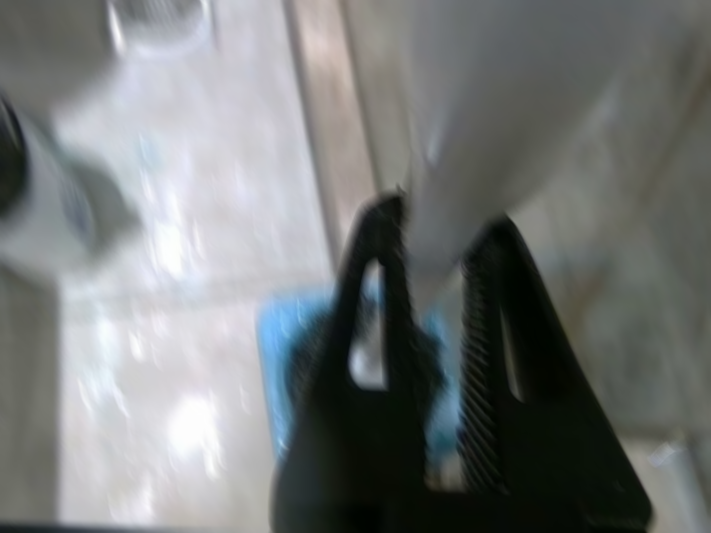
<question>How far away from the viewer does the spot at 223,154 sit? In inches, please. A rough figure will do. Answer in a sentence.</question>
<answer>It's about 20in away.</answer>
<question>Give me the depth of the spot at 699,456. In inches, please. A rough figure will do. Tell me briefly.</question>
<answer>Depth: 19in.</answer>
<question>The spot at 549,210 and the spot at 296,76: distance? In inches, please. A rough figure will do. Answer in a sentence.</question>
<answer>I get 11in.</answer>
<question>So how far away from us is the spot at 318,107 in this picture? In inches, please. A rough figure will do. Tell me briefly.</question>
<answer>Maybe 19in.</answer>
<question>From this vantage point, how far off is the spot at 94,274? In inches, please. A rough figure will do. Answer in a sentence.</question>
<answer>It's about 19in away.</answer>
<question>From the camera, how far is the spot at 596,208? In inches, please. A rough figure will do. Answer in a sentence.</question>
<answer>Its depth is about 21in.</answer>
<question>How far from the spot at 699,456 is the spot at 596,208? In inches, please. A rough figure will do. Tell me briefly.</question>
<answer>Roughly 9in.</answer>
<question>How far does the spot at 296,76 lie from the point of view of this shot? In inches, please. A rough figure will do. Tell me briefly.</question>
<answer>Around 21in.</answer>
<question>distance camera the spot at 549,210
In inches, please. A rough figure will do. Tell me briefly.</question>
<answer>About 21in.</answer>
